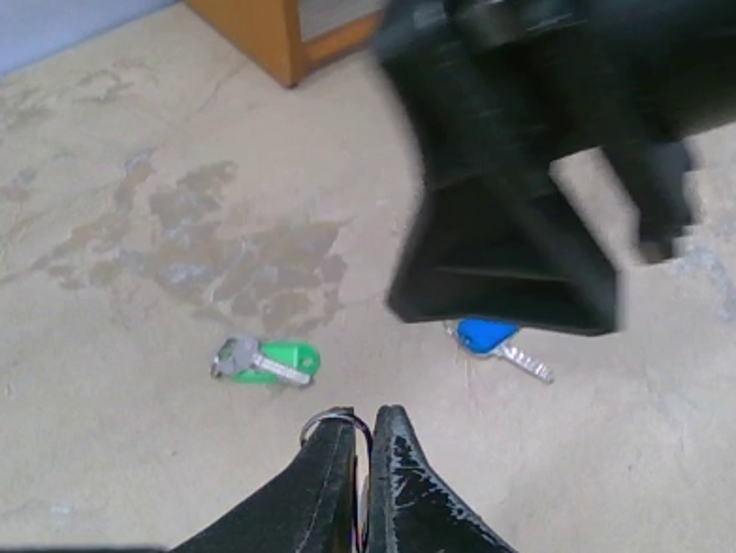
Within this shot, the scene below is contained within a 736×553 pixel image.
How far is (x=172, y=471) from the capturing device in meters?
0.34

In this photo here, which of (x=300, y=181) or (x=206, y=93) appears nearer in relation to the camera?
(x=300, y=181)

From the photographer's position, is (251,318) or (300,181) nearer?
(251,318)

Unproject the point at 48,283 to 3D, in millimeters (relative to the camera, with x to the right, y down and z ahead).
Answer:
(-176, 4, 414)

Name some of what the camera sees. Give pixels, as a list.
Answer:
- keyring [337, 424]

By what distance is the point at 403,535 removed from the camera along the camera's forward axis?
3.24 inches

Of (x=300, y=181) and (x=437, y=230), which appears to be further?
(x=300, y=181)

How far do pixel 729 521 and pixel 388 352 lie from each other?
0.18 meters

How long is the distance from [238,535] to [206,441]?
27.8 cm

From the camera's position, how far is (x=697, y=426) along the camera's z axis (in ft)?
1.12

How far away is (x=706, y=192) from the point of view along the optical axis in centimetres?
43.4

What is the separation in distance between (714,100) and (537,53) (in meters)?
0.04

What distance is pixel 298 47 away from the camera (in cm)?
48.2

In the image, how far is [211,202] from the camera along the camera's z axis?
447 mm

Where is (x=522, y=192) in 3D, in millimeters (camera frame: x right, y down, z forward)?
(33, -18, 156)

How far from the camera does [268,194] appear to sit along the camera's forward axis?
44.8cm

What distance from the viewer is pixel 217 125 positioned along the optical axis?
0.49 metres
